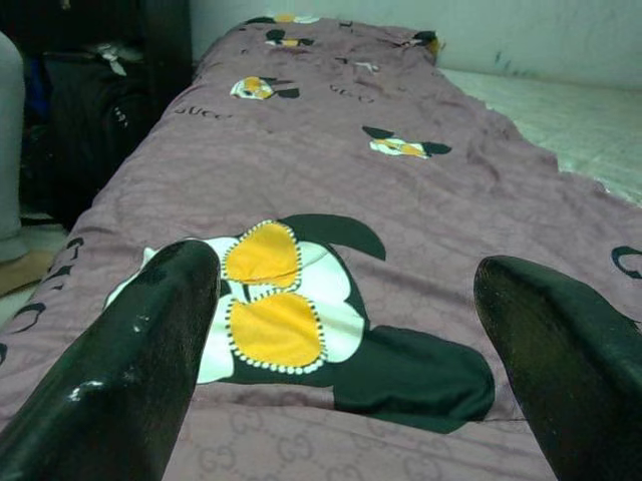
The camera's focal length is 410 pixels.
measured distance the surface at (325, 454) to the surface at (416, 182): 14.7 inches.
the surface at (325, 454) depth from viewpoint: 7.4 inches.
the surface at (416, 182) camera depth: 19.7 inches.
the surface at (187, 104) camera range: 27.4 inches.
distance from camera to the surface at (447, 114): 30.4 inches.
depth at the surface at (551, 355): 2.8 inches.
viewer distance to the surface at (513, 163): 23.5 inches.
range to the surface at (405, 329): 11.5 inches.
